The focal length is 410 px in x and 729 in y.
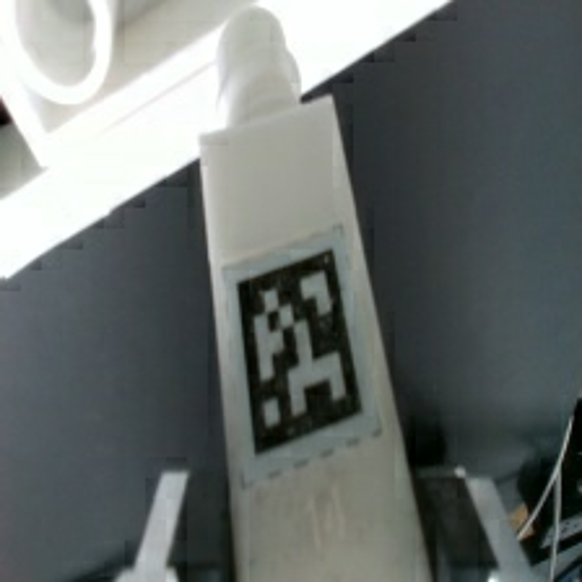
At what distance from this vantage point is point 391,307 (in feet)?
0.98

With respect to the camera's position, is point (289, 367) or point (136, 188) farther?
point (136, 188)

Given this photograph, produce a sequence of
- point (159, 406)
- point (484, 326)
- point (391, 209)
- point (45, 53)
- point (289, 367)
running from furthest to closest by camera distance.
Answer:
1. point (484, 326)
2. point (159, 406)
3. point (391, 209)
4. point (45, 53)
5. point (289, 367)

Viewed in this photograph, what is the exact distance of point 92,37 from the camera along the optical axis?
0.509ft

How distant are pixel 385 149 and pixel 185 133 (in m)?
0.12

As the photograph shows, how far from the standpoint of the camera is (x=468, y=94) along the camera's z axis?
225 mm

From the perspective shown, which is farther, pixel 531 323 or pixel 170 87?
pixel 531 323

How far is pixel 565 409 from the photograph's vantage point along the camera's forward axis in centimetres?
44.1

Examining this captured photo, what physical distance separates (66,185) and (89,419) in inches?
6.09

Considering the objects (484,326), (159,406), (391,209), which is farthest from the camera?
(484,326)

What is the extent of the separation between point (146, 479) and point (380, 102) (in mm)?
253

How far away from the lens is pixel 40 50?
0.473 ft

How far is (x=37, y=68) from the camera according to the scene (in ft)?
0.47

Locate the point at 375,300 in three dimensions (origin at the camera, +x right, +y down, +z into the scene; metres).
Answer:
(0.057, 0.006, 0.291)

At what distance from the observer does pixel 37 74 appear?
0.14m

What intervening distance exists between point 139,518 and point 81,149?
0.26 meters

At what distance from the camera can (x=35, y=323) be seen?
0.24 metres

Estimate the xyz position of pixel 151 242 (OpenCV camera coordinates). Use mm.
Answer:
(-80, -14, 230)

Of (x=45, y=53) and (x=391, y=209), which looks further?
(x=391, y=209)

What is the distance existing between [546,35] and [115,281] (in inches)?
9.78

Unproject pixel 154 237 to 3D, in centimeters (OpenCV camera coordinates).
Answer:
(-7.8, -1.5, 22.8)

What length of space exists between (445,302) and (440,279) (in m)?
0.02

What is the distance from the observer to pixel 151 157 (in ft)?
0.55
